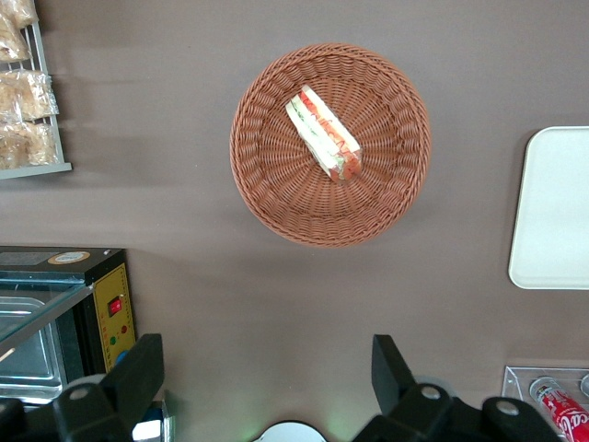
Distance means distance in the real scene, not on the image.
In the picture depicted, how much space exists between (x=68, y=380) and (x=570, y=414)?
2.682 ft

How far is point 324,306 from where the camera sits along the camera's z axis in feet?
2.135

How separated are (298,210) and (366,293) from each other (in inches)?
7.72

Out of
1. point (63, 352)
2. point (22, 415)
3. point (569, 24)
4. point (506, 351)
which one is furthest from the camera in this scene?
point (506, 351)

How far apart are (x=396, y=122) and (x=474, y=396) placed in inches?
21.03

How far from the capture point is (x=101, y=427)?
0.086m

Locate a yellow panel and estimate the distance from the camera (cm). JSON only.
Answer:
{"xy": [115, 312], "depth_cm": 61.6}

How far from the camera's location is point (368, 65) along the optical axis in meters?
0.496

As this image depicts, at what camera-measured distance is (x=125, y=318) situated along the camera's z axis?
0.651 metres

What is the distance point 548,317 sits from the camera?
0.625 metres

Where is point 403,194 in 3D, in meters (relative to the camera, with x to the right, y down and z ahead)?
(0.161, -0.047, 0.540)

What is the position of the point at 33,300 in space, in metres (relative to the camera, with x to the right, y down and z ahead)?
(-0.406, 0.115, 0.547)

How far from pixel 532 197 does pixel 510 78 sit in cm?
19.0

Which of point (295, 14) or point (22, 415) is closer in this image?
point (22, 415)

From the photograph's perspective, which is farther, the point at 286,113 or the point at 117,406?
the point at 286,113

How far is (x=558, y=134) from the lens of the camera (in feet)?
1.795

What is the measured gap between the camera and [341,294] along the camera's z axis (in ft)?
2.107

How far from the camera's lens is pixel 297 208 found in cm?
59.1
